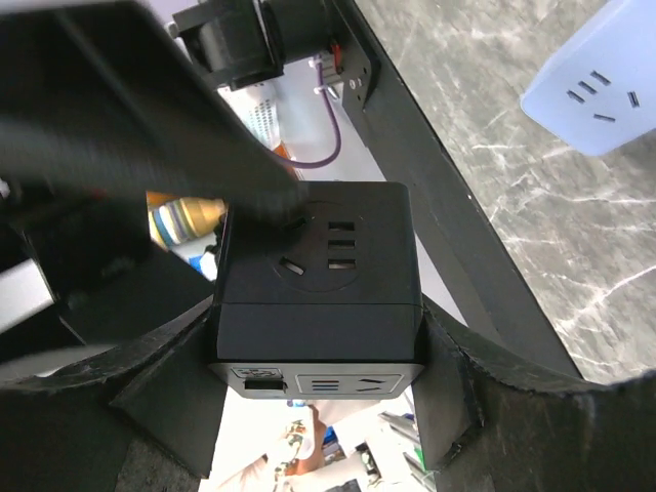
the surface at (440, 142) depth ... 33 cm
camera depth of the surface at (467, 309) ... 39 cm
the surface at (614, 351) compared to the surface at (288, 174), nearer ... the surface at (288, 174)
